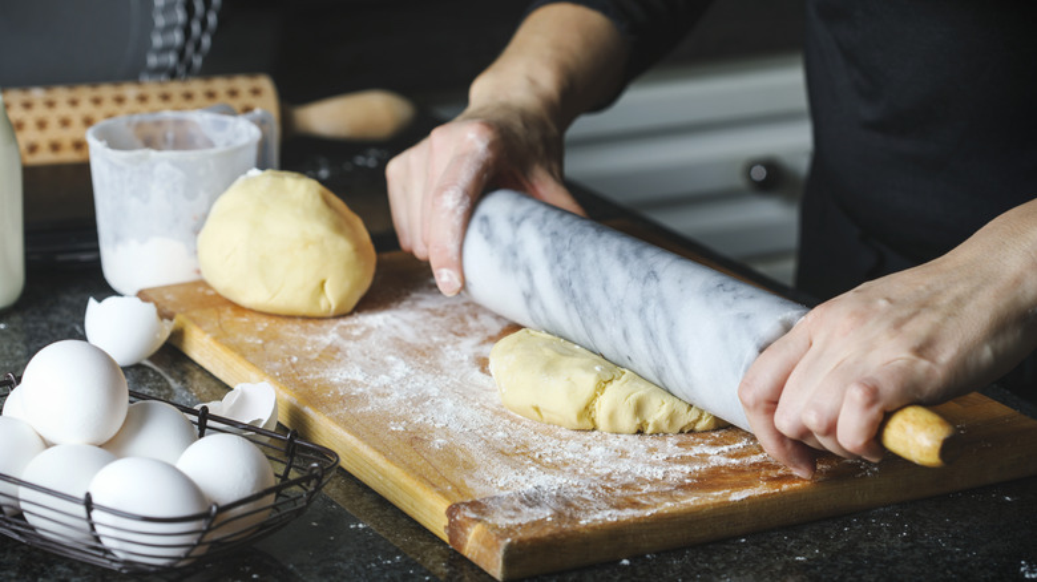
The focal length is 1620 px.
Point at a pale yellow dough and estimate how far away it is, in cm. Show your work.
Location: (585, 388)
Edges: (489, 359), (723, 425)
Span in the image = √((723 - 489)² + (425 - 359)²) = 243 px
Physical span ≈ 13.2 cm
Depth = focal length × physical span / span in the image = 1620 × 13.2 / 243 = 88.0 cm
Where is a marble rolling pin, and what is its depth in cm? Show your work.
Location: (642, 310)
Edges: (467, 234), (945, 449)
Span in the image = √((945 - 467)² + (449 - 234)²) = 524 px
Physical span ≈ 29.0 cm
Depth = focal length × physical span / span in the image = 1620 × 29.0 / 524 = 89.7 cm
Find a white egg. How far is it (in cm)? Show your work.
Location: (148, 502)
Edges: (95, 476), (204, 548)
Span in the image = √((204 - 95)² + (548 - 476)²) = 131 px
Physical span ≈ 5.7 cm
Depth = focal length × physical span / span in the image = 1620 × 5.7 / 131 = 70.5 cm
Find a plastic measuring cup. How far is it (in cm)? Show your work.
Location: (161, 189)
Edges: (111, 285), (204, 110)
Span in the image = √((204 - 111)² + (285 - 110)²) = 198 px
Physical span ≈ 12.8 cm
Depth = focal length × physical span / span in the image = 1620 × 12.8 / 198 = 104.7 cm
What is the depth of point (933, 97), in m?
1.07
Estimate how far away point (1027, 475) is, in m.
0.87
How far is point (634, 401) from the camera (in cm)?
87.2
